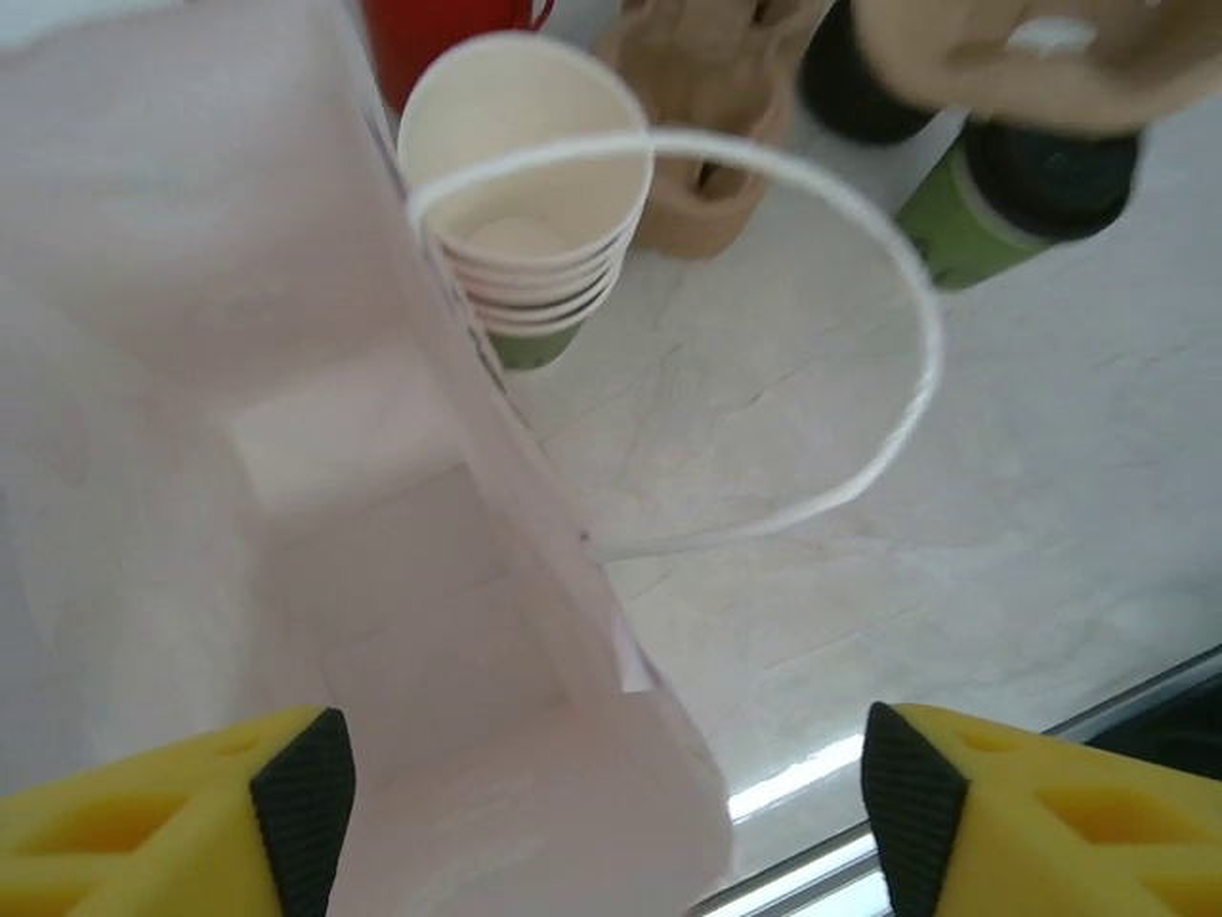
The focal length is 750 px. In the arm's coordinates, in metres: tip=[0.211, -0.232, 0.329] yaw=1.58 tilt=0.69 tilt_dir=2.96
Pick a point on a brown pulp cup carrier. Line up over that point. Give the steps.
Brown pulp cup carrier: at (711, 65)
Where the gripper would land: (513, 657)
Error right in the picture ≈ 0.091 m
Error up in the picture ≈ 0.292 m
Picture right, in the arm's axes = (cos(yaw), sin(yaw)) = (cos(1.58), sin(1.58)) = (-0.009, 1.000)
Picture up, in the arm's axes = (-sin(yaw), cos(yaw)) = (-1.000, -0.009)
Move = error right × picture right + error up × picture up = 0.091 × (-0.009, 1.000) + 0.292 × (-1.000, -0.009) = (-0.293, 0.088) m
New position = tip + move = (0.211, -0.232) + (-0.293, 0.088) = (-0.082, -0.144) m
Length of the move = √((-0.293)² + 0.088²) = 0.306 m
Lined up already (within 0.02 m)? 0.306 ≥ 0.02, so no
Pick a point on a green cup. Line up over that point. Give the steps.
Green cup: at (1012, 191)
Where the gripper would land: (513, 657)
Error right in the picture ≈ 0.224 m
Error up in the picture ≈ 0.212 m
Picture right, in the arm's axes = (cos(yaw), sin(yaw)) = (cos(1.58), sin(1.58)) = (-0.009, 1.000)
Picture up, in the arm's axes = (-sin(yaw), cos(yaw)) = (-1.000, -0.009)
Move = error right × picture right + error up × picture up = 0.224 × (-0.009, 1.000) + 0.212 × (-1.000, -0.009) = (-0.214, 0.222) m
New position = tip + move = (0.211, -0.232) + (-0.214, 0.222) = (-0.003, -0.010) m
Length of the move = √((-0.214)² + 0.222²) = 0.308 m
Lined up already (within 0.02 m)? 0.308 ≥ 0.02, so no
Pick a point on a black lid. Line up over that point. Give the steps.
Black lid: at (1062, 190)
Where the gripper would land: (513, 657)
Error right in the picture ≈ 0.244 m
Error up in the picture ≈ 0.210 m
Picture right, in the arm's axes = (cos(yaw), sin(yaw)) = (cos(1.58), sin(1.58)) = (-0.009, 1.000)
Picture up, in the arm's axes = (-sin(yaw), cos(yaw)) = (-1.000, -0.009)
Move = error right × picture right + error up × picture up = 0.244 × (-0.009, 1.000) + 0.210 × (-1.000, -0.009) = (-0.212, 0.242) m
New position = tip + move = (0.211, -0.232) + (-0.212, 0.242) = (-0.001, 0.010) m
Length of the move = √((-0.212)² + 0.242²) = 0.322 m
Lined up already (within 0.02 m)? 0.322 ≥ 0.02, so no
